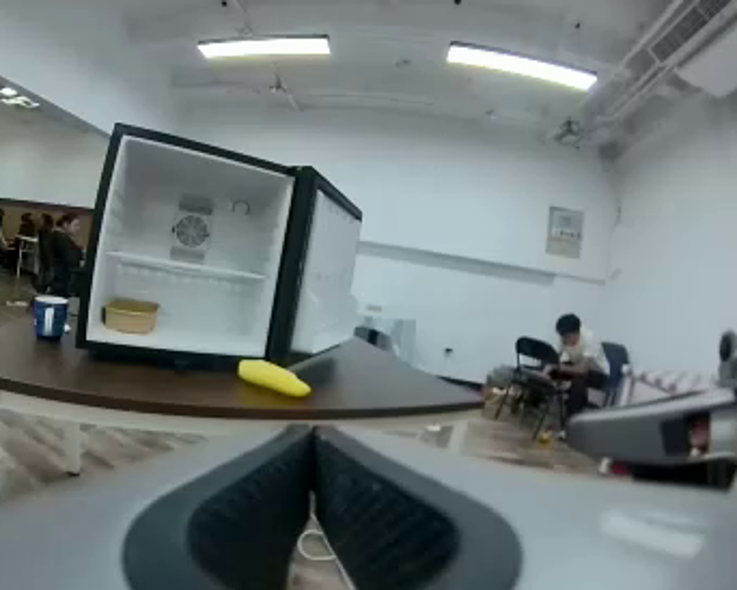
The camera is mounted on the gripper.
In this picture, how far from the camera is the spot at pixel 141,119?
3.11 metres
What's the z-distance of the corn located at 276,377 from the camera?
0.65 metres
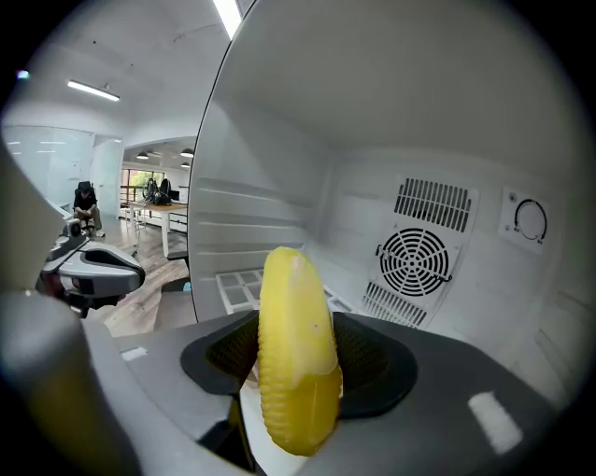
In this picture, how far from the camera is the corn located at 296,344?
0.07 metres
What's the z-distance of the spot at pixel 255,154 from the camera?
0.17 metres
